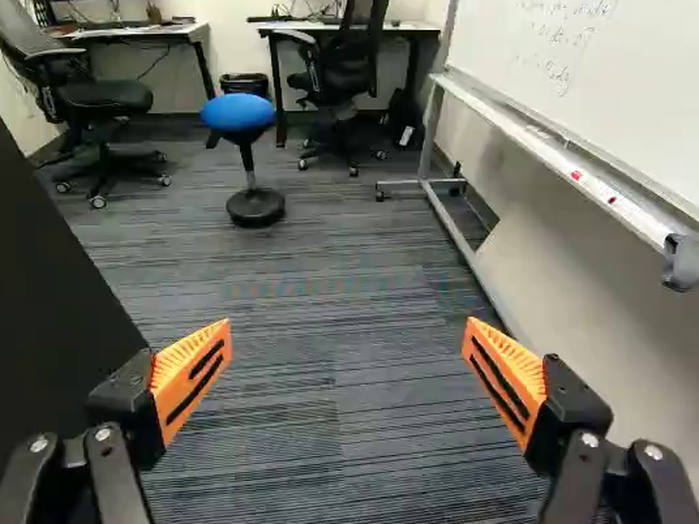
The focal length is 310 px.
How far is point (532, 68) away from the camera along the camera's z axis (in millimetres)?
903

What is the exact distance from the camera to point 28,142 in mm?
2016

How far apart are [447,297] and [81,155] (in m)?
2.704

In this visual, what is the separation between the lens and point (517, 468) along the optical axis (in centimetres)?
88.3

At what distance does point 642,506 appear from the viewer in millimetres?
97

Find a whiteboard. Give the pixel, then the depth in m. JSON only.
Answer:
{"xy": [616, 47], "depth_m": 0.650}

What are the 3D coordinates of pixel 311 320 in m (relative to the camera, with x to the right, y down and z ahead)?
(-0.155, 0.230, 1.230)

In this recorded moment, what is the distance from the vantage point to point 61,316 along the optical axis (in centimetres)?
64.0

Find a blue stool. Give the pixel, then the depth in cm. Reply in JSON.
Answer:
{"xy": [239, 114], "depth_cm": 128.8}

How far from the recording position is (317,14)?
7.565 feet

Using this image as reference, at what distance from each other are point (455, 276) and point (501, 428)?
2.107 feet

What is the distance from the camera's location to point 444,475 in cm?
86.5

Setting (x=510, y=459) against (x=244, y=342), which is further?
(x=244, y=342)

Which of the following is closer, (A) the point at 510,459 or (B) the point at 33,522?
(B) the point at 33,522

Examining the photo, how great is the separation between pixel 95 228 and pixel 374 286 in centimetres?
151.0

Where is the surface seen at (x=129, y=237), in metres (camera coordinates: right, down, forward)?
(-1.134, -0.125, 1.556)

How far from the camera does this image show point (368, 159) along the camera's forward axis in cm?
232.9

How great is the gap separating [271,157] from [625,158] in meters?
2.106

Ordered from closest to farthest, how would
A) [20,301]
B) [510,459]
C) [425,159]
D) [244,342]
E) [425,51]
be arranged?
[20,301], [510,459], [244,342], [425,159], [425,51]
